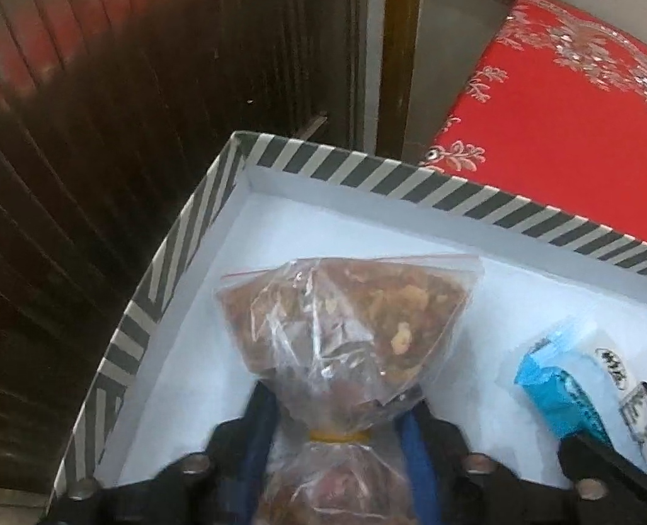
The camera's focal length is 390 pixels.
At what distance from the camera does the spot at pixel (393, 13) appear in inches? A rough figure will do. 19 in
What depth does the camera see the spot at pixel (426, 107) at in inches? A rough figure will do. 26 in
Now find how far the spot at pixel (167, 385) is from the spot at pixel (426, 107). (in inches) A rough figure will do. 27 in
